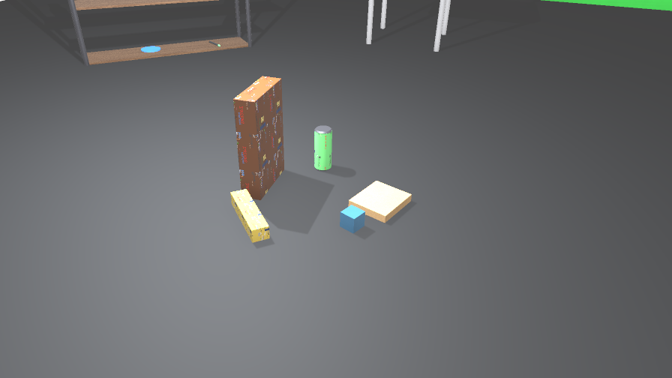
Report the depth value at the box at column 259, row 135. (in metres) 1.29
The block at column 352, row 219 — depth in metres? 1.24
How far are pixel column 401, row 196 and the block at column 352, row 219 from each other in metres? 0.20
